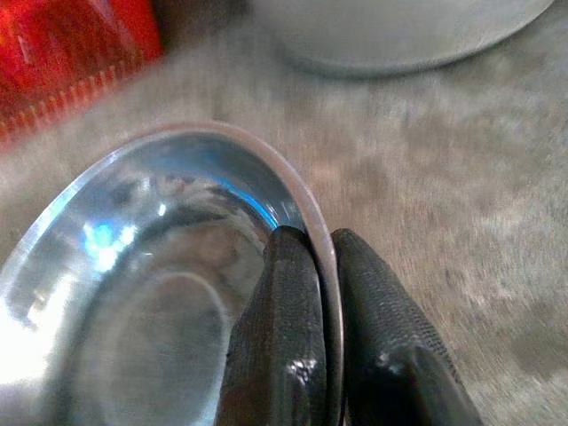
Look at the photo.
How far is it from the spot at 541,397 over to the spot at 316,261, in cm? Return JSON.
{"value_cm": 8}
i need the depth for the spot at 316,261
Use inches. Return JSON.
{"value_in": 3}
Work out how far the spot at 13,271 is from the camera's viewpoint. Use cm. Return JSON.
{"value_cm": 14}
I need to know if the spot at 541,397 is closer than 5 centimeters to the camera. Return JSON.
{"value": false}
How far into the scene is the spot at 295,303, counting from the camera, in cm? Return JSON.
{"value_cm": 6}
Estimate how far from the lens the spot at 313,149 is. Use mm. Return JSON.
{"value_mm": 188}
